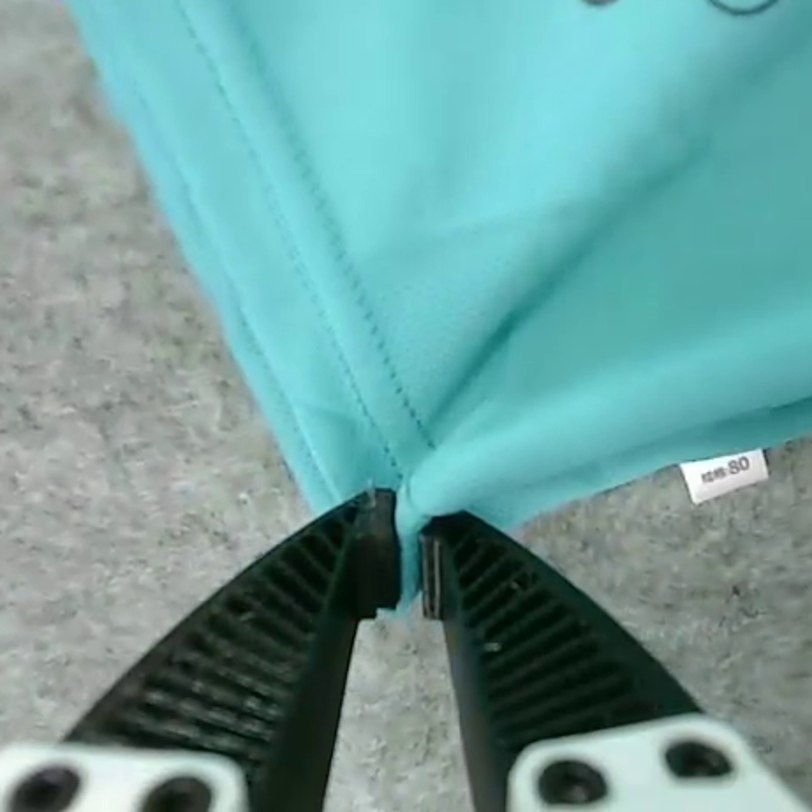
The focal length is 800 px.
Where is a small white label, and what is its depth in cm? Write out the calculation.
Position in the image: (723, 474)
Opposite edges: (686, 484), (767, 468)
Size in pixels = √((767 − 686)² + (484 − 468)²) = 83 px
Real size ≈ 1.4 cm
Distance from the camera = focal length × real size ÷ size in pixels = 800 × 1.4 ÷ 83 = 13.5 cm
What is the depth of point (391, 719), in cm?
16.3
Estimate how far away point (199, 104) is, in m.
0.117
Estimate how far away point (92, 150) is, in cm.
12.6
